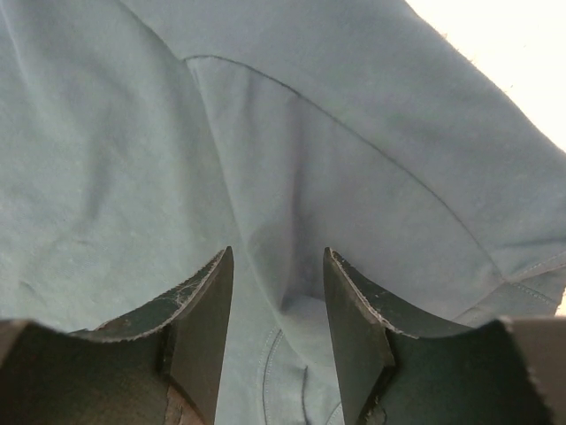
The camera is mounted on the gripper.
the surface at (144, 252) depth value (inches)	8.0
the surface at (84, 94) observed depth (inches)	7.2
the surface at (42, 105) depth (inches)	7.3
